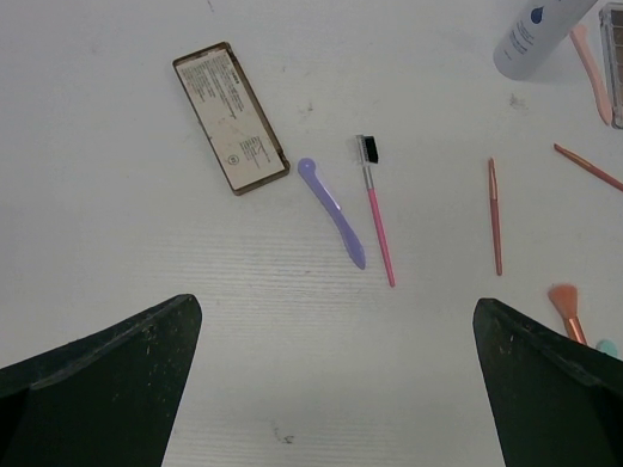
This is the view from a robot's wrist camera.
Relative to the whitish bottle at pixel x=549, y=18, is the camera's pointing error a leftward one? Return JSON.
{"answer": "yes"}

As the wrist camera sees it, which direction, right or left, takes the gripper away from contact with the brown palette? Return JSON.
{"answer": "right"}

After a horizontal flip of the picture, which one should I tell a viewer is the leftmost, the whitish bottle at pixel x=549, y=18 or the brown palette? Return JSON.
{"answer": "the whitish bottle"}

With pixel rows counted downward from the top edge, which has the larger row number, the brown palette or the whitish bottle at pixel x=549, y=18? Return JSON.
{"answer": "the brown palette"}

